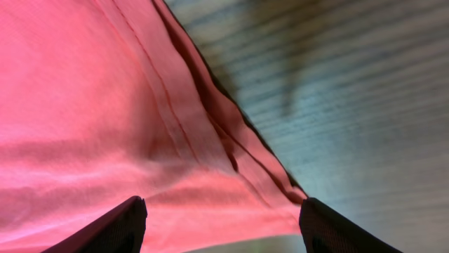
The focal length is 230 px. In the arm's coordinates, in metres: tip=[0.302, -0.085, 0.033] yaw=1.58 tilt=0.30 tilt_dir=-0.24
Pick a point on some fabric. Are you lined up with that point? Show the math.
Fabric: at (122, 126)
Going straight down, the gripper lands at: (228, 143)
Offset right in the picture ≈ -0.057 m
Offset up in the picture ≈ 0.008 m
Picture right, in the arm's axes = (cos(yaw), sin(yaw)) = (cos(1.58), sin(1.58)) = (-0.009, 1.000)
Picture up, in the arm's axes = (-sin(yaw), cos(yaw)) = (-1.000, -0.009)
Move = offset right × picture right + offset up × picture up = -0.057 × (-0.009, 1.000) + 0.008 × (-1.000, -0.009) = (-0.007, -0.057) m
Target = tip + move = (0.302, -0.085) + (-0.007, -0.057) = (0.295, -0.142) m
Distance to move = √((-0.007)² + (-0.057)²) = 0.057 m
Lined up (within 0.02 m)? 0.057 ≥ 0.02, so no
